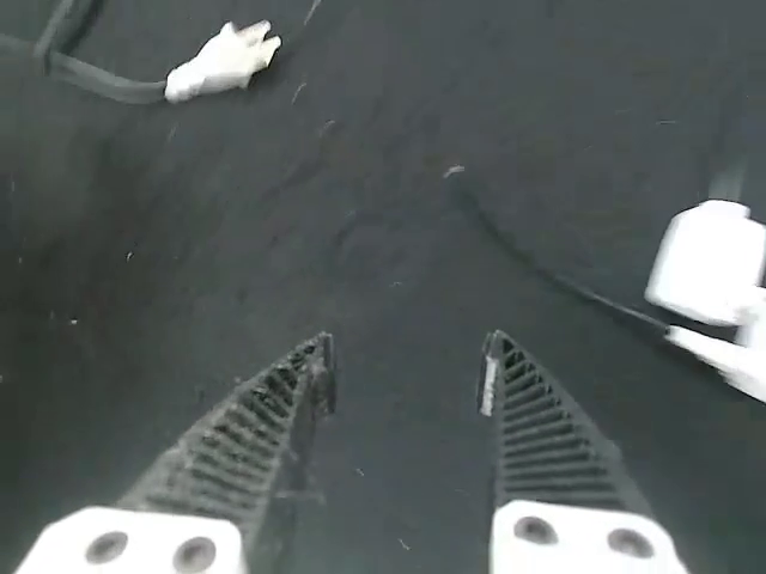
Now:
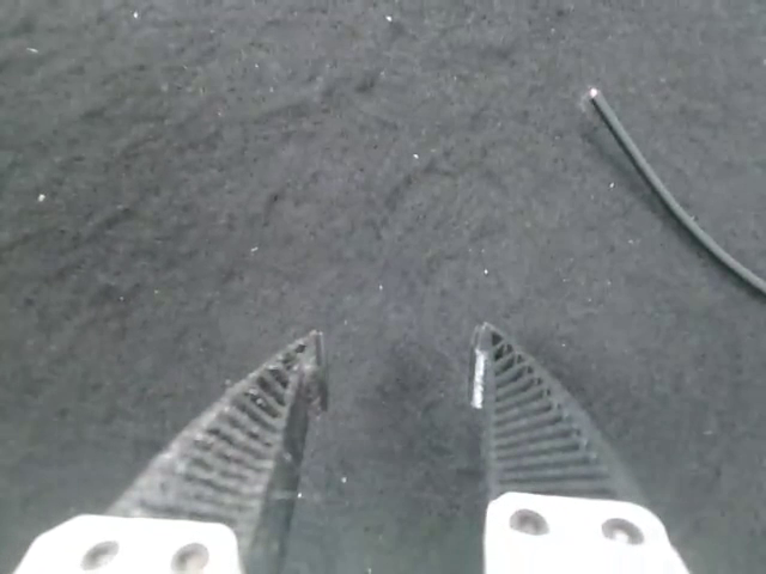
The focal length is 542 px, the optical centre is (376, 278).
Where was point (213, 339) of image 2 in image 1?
[224, 331]
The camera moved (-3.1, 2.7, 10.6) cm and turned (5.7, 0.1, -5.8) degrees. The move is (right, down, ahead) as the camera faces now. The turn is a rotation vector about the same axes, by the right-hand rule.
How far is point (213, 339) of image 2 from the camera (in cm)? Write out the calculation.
Same point in image 1: (224, 331)
Lens distortion: small
Corrected for the turn = (224, 331) rotated by (-5.7, -0.1, 5.8) degrees = (214, 370)
Shift in y = 370 - 339 = 31 px
Pixels from centre = 370 - 278 = 92 px
Depth = (focal length * move down - pixels from centre * move ahead) / shift = (542 * 2.7 - 92 * 10.6) / 31 = (1463.4 - 975.2) / 31 = 488.2 / 31 = 15.7 cm
